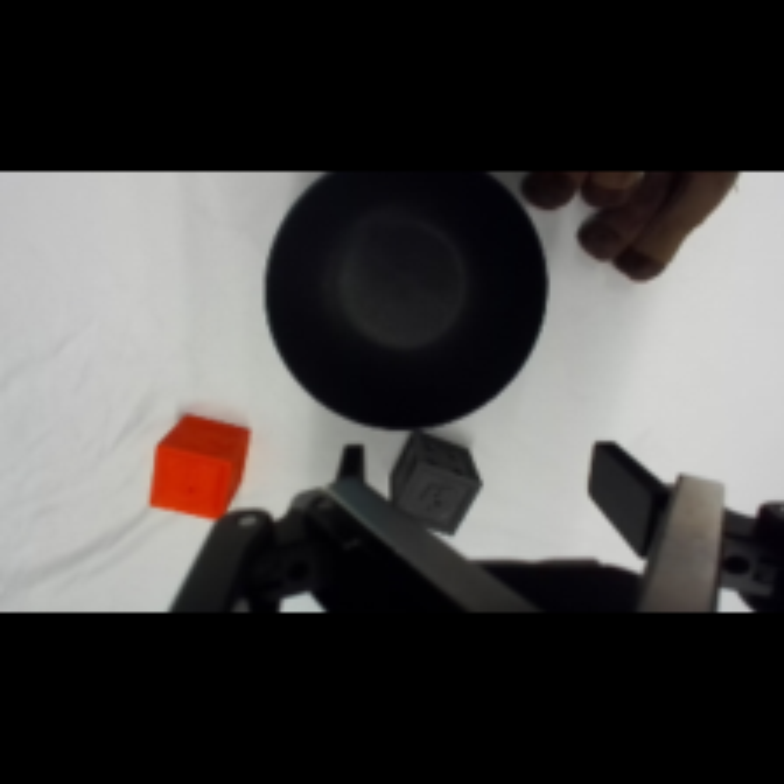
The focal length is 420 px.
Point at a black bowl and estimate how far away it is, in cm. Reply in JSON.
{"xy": [397, 299], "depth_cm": 32.4}
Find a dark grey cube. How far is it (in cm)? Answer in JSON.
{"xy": [435, 484], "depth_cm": 32.9}
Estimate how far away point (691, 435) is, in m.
0.379
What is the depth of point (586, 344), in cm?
34.6
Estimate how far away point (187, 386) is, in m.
0.344
